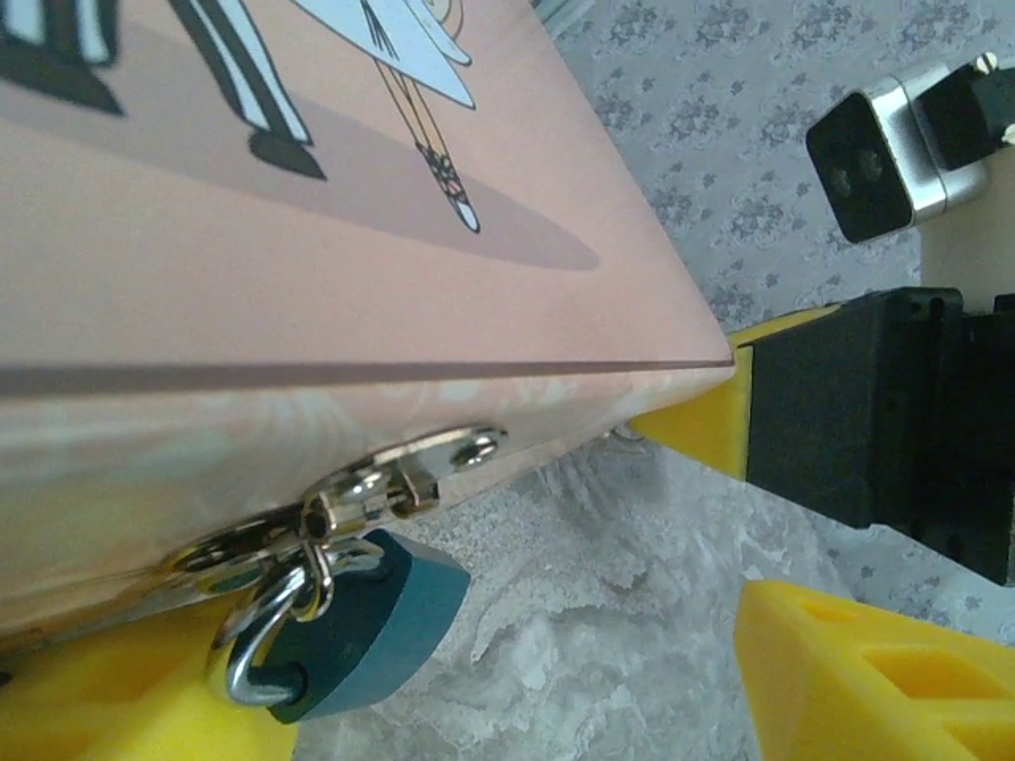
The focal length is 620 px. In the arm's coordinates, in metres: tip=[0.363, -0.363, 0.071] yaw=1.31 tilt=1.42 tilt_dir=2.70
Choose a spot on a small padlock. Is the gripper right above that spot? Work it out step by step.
Small padlock: pixel (386, 622)
Going straight down, the gripper lands at: (434, 656)
Gap right in the picture ≈ -0.016 m
Gap up in the picture ≈ -0.004 m
Picture right, in the arm's axes = (cos(yaw), sin(yaw)) = (cos(1.31), sin(1.31)) = (0.258, 0.966)
Picture up, in the arm's axes = (-sin(yaw), cos(yaw)) = (-0.966, 0.258)
Move = gap right × picture right + gap up × picture up = -0.016 × (0.258, 0.966) + (-0.004) × (-0.966, 0.258) = (0.000, -0.016) m
Goal = tip + move = (0.363, -0.363) + (0.000, -0.016) = (0.363, -0.379) m
Length of the move = √(0.000² + (-0.016)²) = 0.016 m
Lined up (within 0.02 m)? 0.016 < 0.02, so yes
